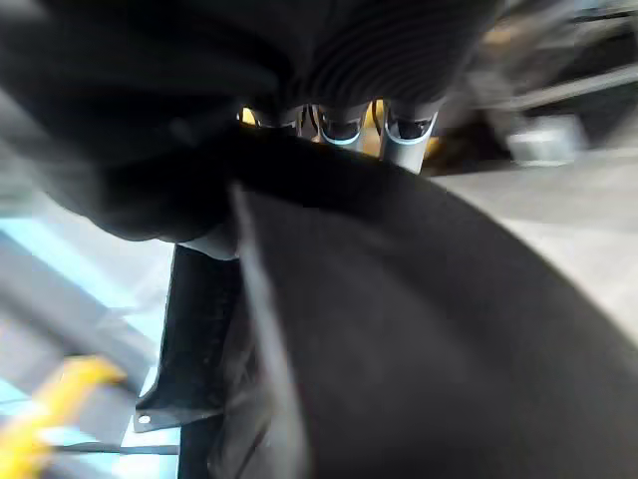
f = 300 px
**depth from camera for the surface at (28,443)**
63.0 cm.

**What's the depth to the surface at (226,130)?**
5.2 cm.

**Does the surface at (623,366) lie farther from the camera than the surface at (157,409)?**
No.

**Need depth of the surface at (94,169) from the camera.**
4.4 cm.

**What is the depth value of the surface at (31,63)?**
3.3 cm.

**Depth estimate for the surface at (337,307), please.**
4.9 cm.

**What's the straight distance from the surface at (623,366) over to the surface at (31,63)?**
10.0 cm.

